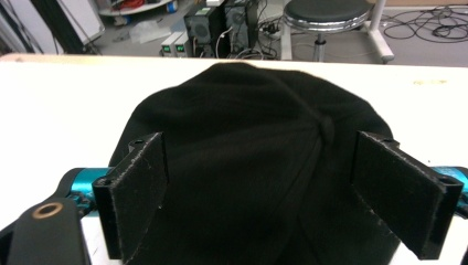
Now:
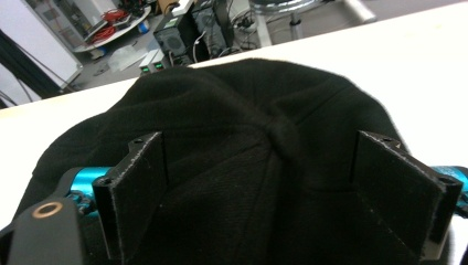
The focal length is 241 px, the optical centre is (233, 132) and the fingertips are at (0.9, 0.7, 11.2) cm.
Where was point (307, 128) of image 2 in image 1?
[333, 129]
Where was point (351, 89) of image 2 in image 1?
[370, 112]
